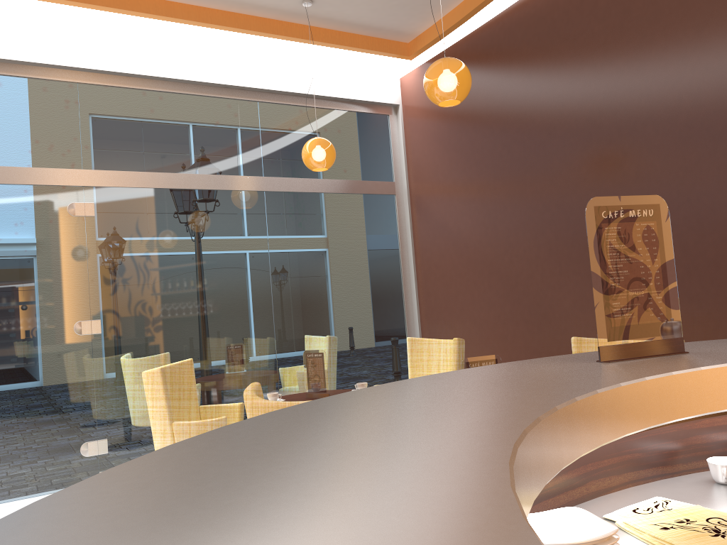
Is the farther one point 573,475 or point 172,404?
point 172,404

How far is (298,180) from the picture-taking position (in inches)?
251

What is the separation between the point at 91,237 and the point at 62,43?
64.5 inches

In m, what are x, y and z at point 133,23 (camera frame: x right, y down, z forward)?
(-1.97, -2.15, 5.41)

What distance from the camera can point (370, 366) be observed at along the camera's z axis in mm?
6617

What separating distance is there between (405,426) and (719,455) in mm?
1030

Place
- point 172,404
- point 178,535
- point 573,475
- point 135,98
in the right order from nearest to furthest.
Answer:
point 178,535 → point 573,475 → point 172,404 → point 135,98

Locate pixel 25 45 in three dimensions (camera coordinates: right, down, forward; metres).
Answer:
(-2.76, -1.86, 5.14)

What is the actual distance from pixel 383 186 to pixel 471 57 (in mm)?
1643

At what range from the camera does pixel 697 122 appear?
3883 mm

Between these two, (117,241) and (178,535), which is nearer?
(178,535)

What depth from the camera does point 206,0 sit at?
17.6 ft

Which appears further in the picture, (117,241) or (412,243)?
(412,243)

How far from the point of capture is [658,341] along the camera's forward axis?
1.61 meters

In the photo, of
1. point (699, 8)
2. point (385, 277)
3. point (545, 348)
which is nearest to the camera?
point (699, 8)

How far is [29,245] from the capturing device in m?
5.10

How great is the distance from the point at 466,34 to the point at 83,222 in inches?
157

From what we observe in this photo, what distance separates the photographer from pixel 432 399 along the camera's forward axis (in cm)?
117

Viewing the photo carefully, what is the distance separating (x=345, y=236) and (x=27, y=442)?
3418 mm

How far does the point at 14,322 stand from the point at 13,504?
4.57ft

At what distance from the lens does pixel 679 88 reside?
4000 mm

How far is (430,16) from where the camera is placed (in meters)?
6.01

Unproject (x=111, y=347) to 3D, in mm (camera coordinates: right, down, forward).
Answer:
(-2144, 636, 5348)
